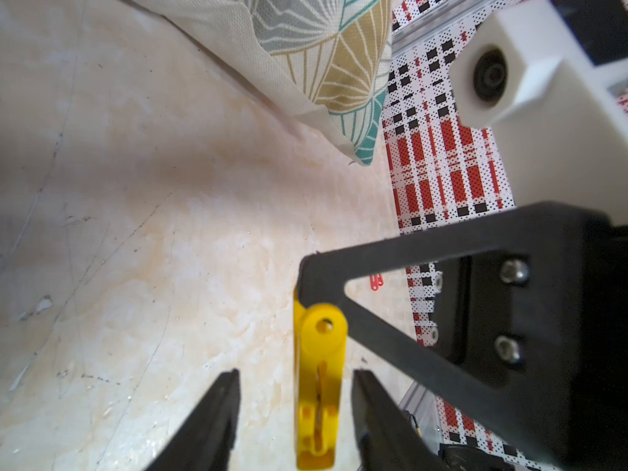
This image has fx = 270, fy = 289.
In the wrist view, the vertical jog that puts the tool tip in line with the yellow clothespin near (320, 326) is 32 millimeters up.
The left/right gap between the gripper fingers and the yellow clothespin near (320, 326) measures 7 millimeters right.
